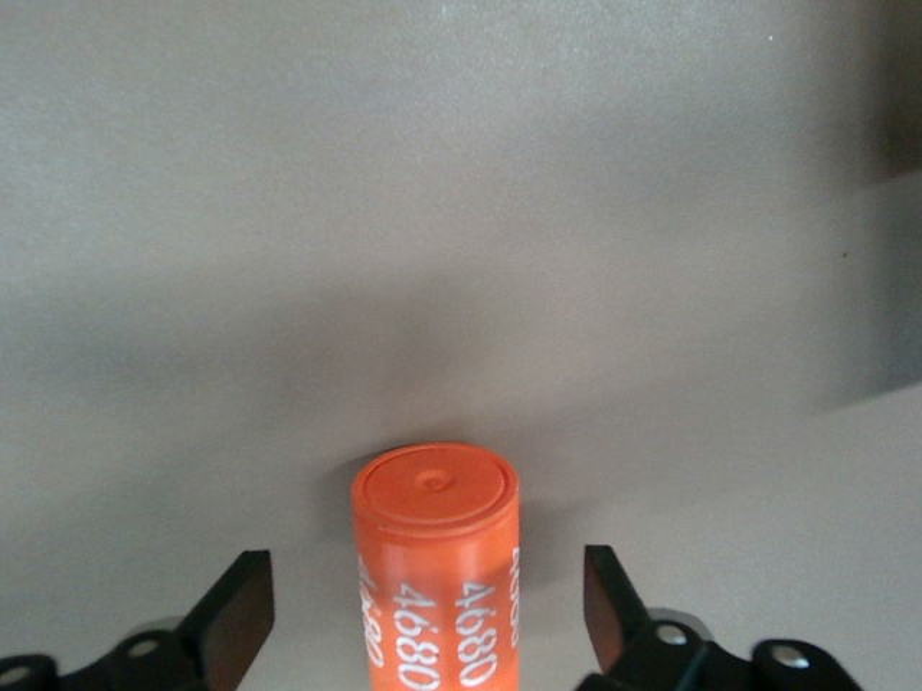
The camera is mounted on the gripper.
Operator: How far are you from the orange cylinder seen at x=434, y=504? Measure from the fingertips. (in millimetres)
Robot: 29 mm.
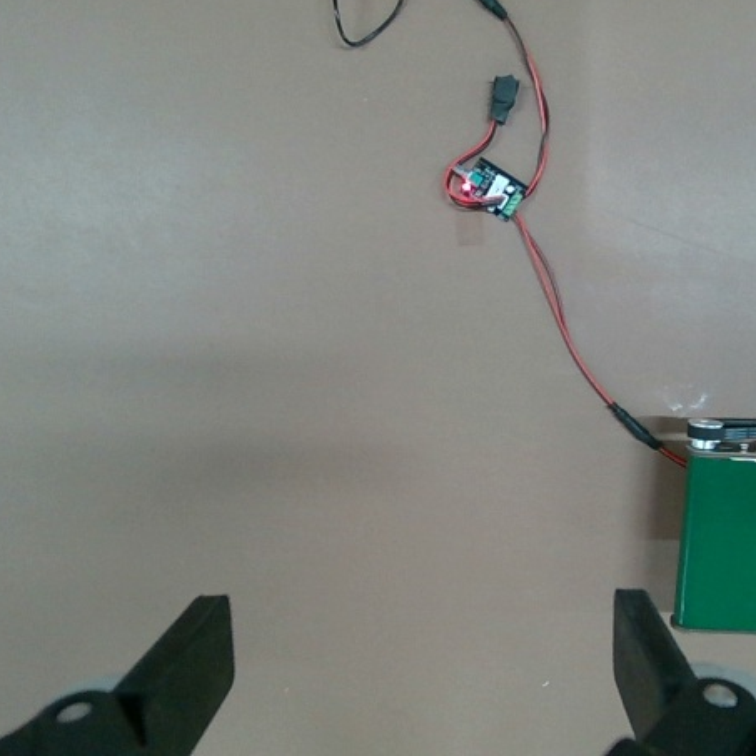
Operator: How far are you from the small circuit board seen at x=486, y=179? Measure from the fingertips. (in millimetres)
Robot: 445 mm.
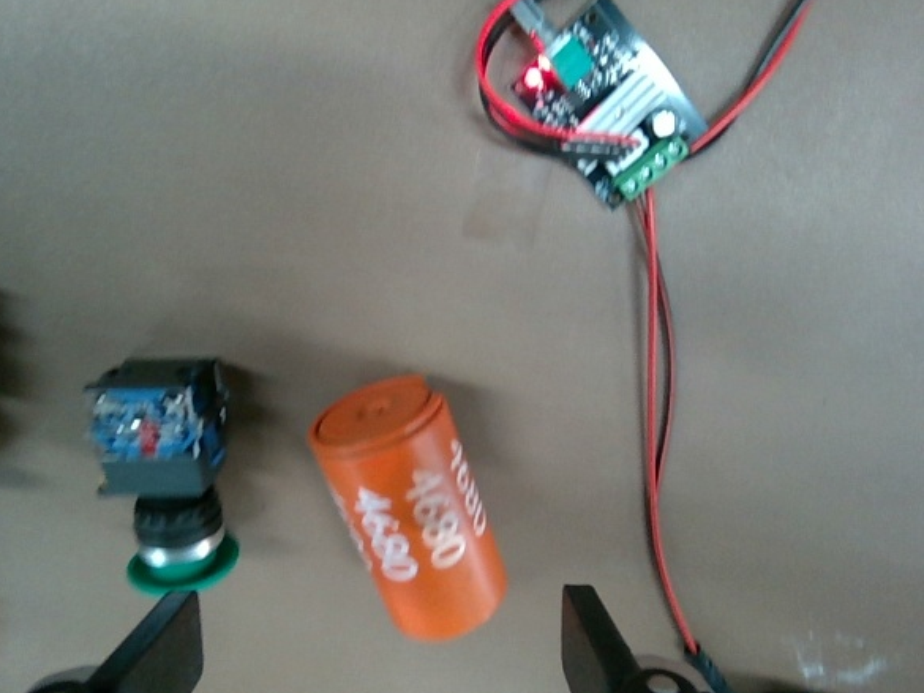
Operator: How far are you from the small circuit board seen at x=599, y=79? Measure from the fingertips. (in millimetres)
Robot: 156 mm.
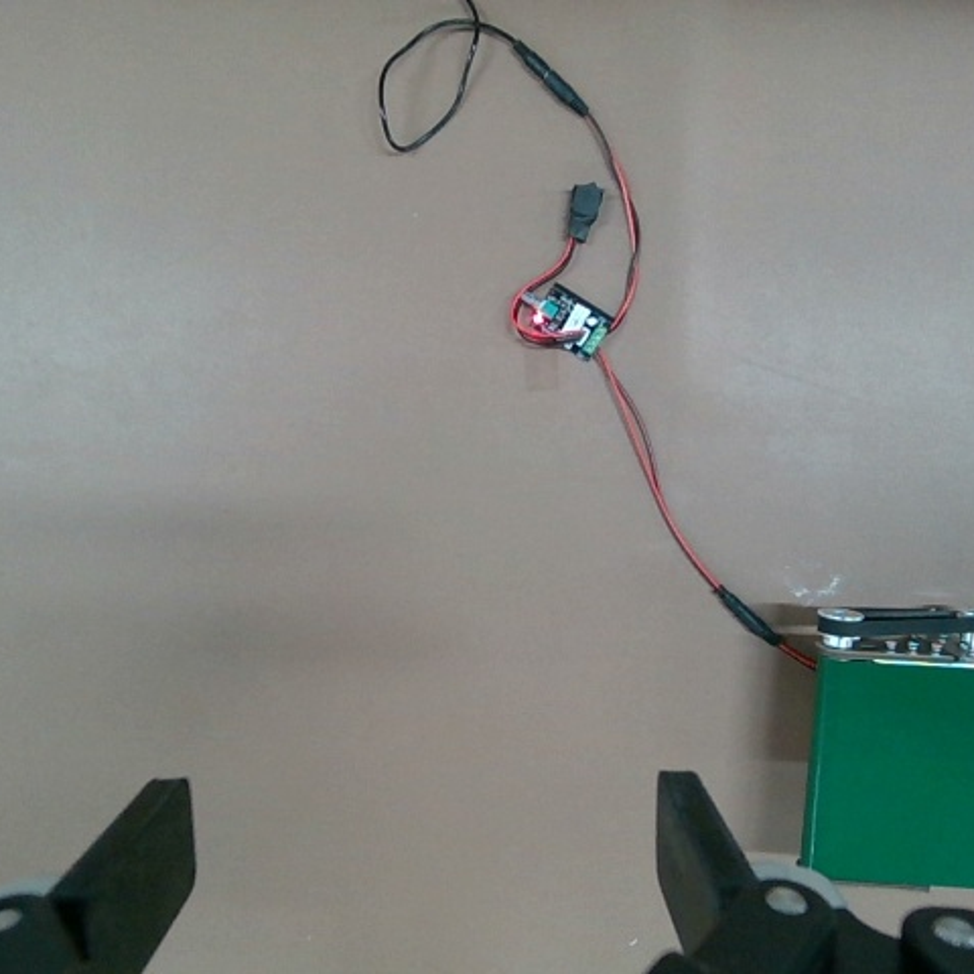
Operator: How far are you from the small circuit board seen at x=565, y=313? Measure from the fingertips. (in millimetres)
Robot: 431 mm.
